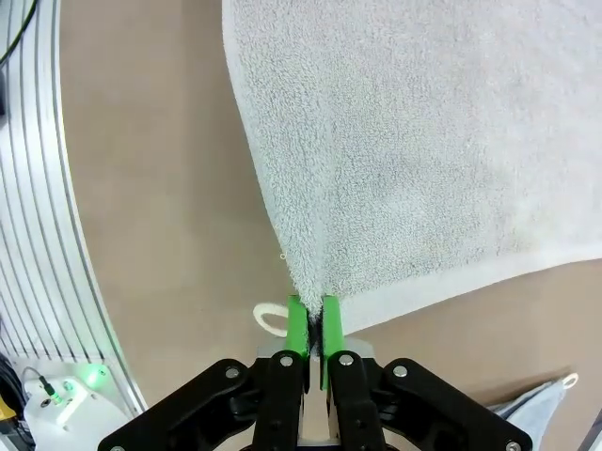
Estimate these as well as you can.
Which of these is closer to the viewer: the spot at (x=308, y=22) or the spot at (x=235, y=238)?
spot at (x=308, y=22)

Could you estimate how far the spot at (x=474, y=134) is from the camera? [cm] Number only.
19.0

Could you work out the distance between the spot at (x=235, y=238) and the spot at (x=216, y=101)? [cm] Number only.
9.0

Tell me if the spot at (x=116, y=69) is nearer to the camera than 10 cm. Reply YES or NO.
NO

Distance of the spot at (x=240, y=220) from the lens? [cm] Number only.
22.0

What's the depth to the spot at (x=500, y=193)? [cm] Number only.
20.0

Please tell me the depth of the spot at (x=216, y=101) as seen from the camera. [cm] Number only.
19.9

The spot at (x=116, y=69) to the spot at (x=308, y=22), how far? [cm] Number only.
13.2

